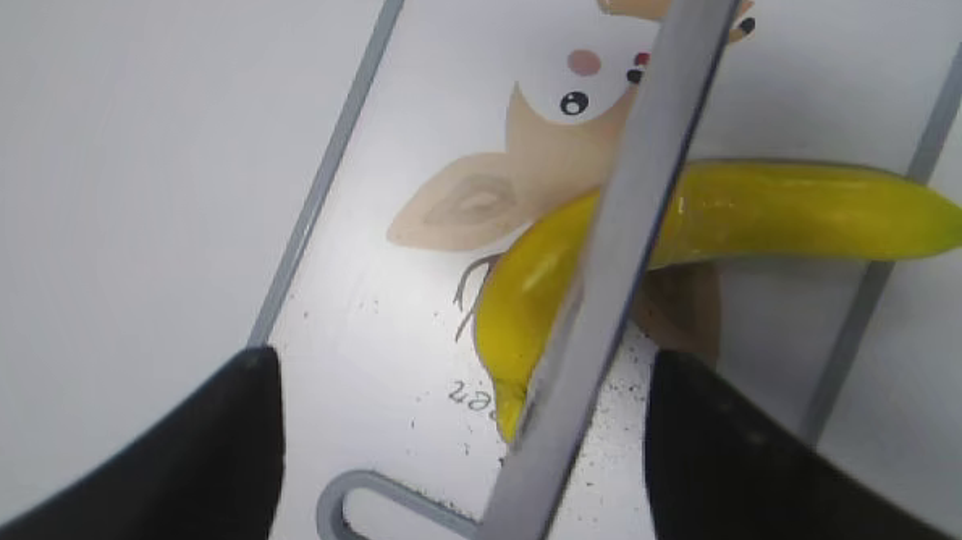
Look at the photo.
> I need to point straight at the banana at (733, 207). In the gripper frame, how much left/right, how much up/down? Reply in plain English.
To center the banana at (733, 207) on the tool axis, the gripper moves 9.4 centimeters right and 2.6 centimeters down.
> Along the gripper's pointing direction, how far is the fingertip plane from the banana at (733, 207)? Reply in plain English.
The gripper's remaining advance to be level with the banana at (733, 207) is 15.4 centimeters.
